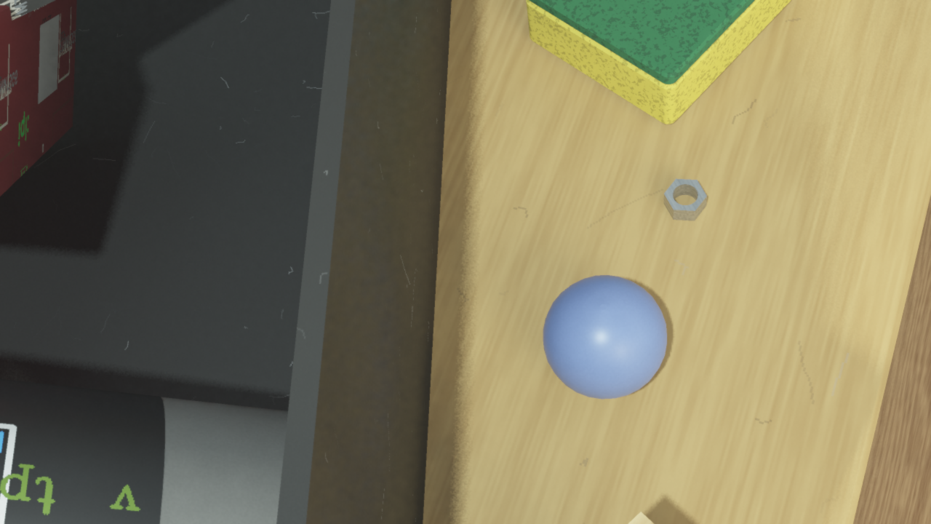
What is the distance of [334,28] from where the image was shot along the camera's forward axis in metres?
0.388

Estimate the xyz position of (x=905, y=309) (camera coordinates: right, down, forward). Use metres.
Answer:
(0.395, 0.043, 1.413)

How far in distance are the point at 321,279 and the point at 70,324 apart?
0.734 ft

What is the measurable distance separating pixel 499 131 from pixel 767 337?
126mm

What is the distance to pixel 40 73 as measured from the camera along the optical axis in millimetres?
521

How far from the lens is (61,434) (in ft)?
1.301

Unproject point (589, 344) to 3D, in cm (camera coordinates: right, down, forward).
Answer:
(3.8, 2.6, 48.7)

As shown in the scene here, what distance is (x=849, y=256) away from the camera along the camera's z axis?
535 mm

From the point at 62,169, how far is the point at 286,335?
0.115 meters

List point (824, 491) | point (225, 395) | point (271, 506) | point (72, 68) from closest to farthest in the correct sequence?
1. point (271, 506)
2. point (824, 491)
3. point (225, 395)
4. point (72, 68)

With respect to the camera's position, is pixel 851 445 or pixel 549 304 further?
pixel 549 304

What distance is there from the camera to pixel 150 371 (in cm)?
53.6

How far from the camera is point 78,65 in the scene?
607 millimetres

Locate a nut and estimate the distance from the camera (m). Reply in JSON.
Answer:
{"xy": [685, 189], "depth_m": 0.551}

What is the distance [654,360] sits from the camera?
0.495 meters

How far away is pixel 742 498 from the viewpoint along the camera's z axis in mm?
495

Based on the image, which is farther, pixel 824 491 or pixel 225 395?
pixel 225 395

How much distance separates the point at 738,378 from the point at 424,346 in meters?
0.103
